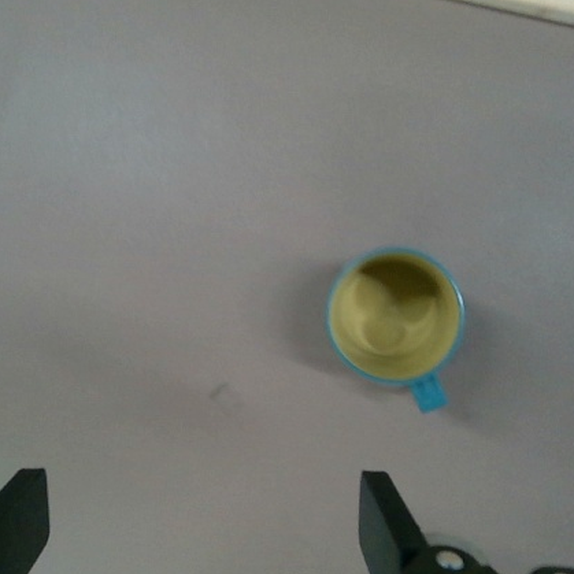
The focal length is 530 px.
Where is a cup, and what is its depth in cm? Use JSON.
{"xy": [395, 304], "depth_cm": 40.4}
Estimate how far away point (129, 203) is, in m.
0.468
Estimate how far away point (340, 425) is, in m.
0.426
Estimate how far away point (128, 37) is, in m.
0.466
